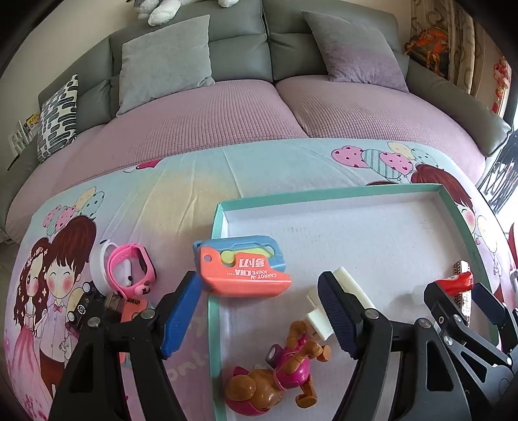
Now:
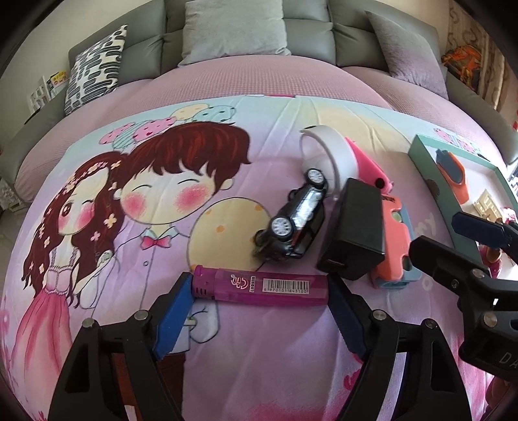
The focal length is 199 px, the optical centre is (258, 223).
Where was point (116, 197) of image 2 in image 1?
[44, 277]
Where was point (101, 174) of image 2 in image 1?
[40, 257]
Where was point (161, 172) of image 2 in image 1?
[59, 264]
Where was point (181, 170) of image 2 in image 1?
[65, 264]
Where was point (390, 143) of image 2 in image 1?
[207, 213]
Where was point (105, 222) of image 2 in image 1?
[42, 292]
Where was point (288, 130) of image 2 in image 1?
[118, 223]
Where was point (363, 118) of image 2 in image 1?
[199, 180]
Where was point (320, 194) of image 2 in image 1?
[89, 299]
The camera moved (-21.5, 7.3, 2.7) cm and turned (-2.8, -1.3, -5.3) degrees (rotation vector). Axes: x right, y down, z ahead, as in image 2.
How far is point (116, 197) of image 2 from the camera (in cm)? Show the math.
Match in image 1: (44, 277)
Lens distortion: too large to triangulate
Depth ≈ 15.3 cm
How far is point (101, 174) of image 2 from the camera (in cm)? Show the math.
Match in image 1: (40, 257)
Lens distortion: too large to triangulate
Depth ≈ 17.1 cm
